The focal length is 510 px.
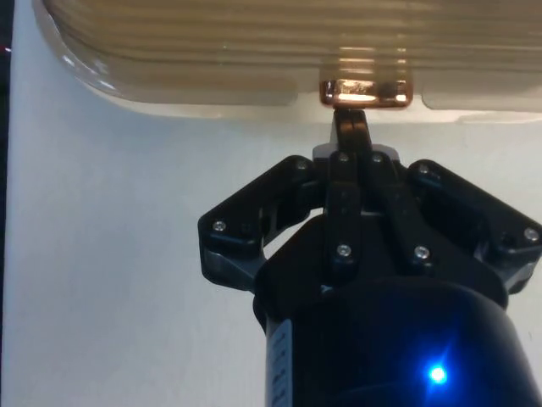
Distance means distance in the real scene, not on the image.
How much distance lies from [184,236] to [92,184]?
9.6 centimetres

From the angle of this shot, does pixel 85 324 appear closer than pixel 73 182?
No

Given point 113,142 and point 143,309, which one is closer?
point 113,142

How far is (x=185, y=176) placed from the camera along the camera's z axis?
0.474 m

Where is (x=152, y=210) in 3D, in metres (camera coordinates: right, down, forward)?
(-0.113, -0.002, 0.484)

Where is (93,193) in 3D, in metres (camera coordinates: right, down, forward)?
(-0.165, -0.017, 0.477)

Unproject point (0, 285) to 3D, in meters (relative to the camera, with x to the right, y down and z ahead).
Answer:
(-0.274, 0.073, 0.523)

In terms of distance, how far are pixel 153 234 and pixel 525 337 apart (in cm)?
39.7

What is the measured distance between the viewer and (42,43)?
43.2 centimetres

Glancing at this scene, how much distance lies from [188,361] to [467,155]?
345 millimetres

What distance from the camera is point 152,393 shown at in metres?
0.557

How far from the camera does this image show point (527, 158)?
475 millimetres

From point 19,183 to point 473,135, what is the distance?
1.359 ft

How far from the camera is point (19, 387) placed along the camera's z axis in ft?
1.799

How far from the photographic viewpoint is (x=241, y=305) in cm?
52.2

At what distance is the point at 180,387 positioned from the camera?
55.5 cm

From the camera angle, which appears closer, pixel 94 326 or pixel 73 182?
pixel 73 182

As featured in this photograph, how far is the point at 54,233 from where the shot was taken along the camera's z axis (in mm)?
490

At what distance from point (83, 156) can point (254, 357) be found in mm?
265

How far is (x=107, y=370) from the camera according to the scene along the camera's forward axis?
0.545 meters
